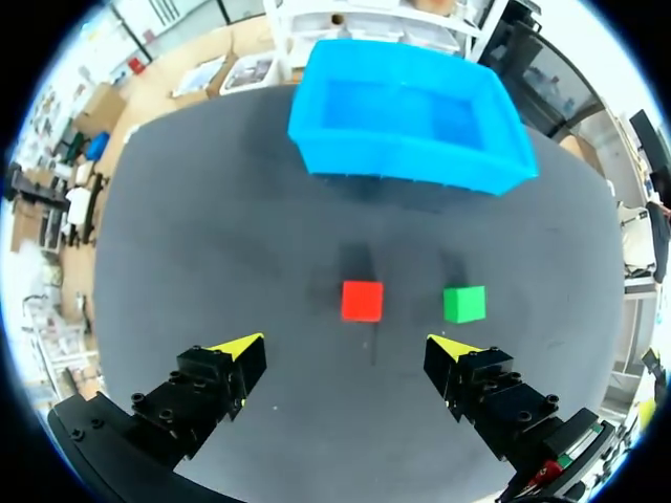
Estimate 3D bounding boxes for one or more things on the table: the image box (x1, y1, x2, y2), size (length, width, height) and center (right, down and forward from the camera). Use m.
- green cube: [443, 286, 486, 324]; [0.034, 0.030, 0.030]; [0.118, 0.048, 0.176] m

